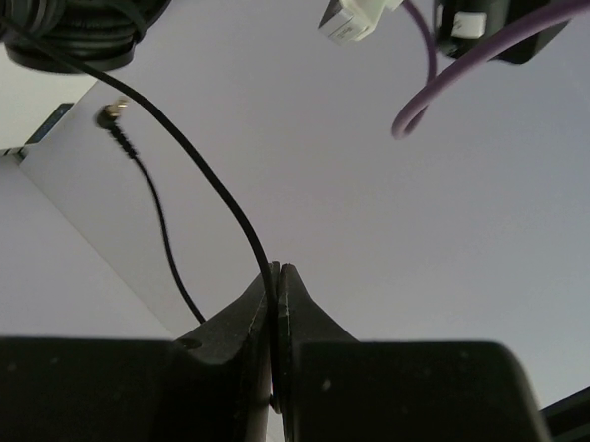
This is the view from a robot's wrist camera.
**Question:** The headphones seen at x=55, y=8 — how far ahead of the fingertips along the approach axis, in cm? Leave out the unit.
**Answer:** 10.3

**Question:** Find the left/right offset of the headphones seen at x=55, y=8 relative to the tips of the gripper. Give it in cm. Leave out the unit. Count right as positive.
**Answer:** -10.4

